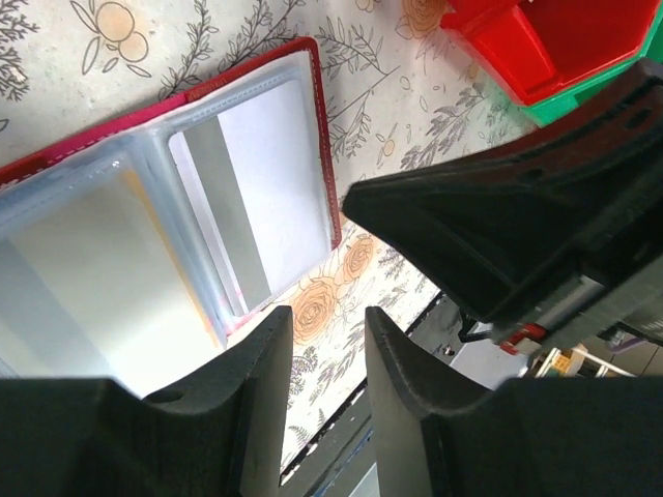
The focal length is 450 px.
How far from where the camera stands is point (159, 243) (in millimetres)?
141

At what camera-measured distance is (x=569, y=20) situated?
25.9 cm

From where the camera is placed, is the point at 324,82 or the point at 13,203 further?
the point at 324,82

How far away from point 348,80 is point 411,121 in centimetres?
6.3

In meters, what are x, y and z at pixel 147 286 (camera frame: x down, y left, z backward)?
(0.012, 0.059, -0.143)

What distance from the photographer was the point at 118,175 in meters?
0.125

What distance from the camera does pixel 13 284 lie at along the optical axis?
11.1 centimetres

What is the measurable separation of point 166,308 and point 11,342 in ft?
0.149

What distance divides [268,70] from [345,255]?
0.383 ft

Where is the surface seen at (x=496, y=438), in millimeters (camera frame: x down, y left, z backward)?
(17, -15, -40)

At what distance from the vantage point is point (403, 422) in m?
0.072

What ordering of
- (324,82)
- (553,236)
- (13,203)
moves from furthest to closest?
(324,82), (553,236), (13,203)

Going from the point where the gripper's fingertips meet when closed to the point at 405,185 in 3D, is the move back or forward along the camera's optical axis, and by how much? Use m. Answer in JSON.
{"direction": "forward", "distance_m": 0.027}

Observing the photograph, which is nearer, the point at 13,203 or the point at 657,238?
the point at 13,203

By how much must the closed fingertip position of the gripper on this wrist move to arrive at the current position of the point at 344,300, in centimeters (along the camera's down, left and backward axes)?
(1.1, -0.8, -11.8)

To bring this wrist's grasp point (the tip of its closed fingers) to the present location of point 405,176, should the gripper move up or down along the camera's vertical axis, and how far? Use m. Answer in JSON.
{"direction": "up", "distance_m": 0.050}

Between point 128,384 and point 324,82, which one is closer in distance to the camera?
point 128,384

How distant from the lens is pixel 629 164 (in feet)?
0.435

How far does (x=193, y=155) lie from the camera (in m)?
0.140

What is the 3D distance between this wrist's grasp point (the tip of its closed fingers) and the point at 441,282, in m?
0.062

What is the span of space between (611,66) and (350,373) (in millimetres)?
247

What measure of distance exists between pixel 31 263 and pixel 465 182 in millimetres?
139

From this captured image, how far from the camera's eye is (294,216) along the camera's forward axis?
0.619 feet

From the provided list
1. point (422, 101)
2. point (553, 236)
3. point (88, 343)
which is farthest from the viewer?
point (422, 101)

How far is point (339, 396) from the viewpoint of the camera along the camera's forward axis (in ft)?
1.021

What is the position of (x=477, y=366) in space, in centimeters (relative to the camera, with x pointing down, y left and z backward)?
(15.1, -18.7, -56.7)

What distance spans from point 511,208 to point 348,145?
0.086 meters
